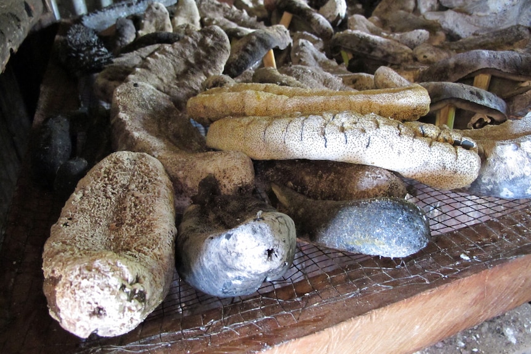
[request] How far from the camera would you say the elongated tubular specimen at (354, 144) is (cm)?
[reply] 50.9 centimetres.
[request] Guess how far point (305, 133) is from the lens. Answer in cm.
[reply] 52.1 centimetres.
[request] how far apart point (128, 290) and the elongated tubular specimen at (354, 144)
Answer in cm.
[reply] 24.1 centimetres.
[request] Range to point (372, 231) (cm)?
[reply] 48.5 centimetres.
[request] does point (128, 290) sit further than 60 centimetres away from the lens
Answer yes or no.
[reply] No.
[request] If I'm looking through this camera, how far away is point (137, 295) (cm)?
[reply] 41.7 centimetres.
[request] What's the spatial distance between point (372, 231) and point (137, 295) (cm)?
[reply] 21.0 centimetres.
